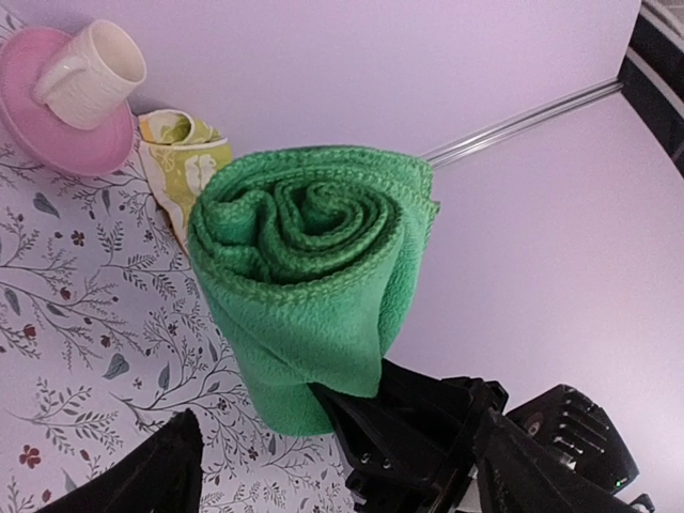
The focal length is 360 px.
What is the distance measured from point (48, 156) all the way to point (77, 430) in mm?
241

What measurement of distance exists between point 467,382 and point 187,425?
156 mm

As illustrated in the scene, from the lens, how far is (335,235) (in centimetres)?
10.3

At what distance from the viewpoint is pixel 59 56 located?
0.252 m

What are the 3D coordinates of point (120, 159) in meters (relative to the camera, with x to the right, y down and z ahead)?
(-0.243, -0.101, 0.346)

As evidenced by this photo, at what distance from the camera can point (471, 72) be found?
57.7cm

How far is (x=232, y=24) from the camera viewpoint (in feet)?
1.288

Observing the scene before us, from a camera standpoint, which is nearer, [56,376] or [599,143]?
[56,376]

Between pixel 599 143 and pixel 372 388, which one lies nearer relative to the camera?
pixel 372 388

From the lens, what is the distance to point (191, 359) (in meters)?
0.375

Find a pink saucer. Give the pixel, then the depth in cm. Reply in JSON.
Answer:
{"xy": [43, 128], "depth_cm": 26.3}

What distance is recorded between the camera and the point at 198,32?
38.6cm

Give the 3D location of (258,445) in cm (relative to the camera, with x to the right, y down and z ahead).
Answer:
(-10.3, 24.6, 41.1)

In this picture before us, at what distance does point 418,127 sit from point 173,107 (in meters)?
0.456

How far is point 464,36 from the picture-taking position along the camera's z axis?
501 millimetres

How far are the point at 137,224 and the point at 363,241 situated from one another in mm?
363

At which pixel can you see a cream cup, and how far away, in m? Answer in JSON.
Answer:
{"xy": [94, 70], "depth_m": 0.265}

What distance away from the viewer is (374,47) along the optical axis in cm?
48.9

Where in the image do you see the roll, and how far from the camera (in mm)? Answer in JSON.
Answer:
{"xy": [184, 160], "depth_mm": 510}
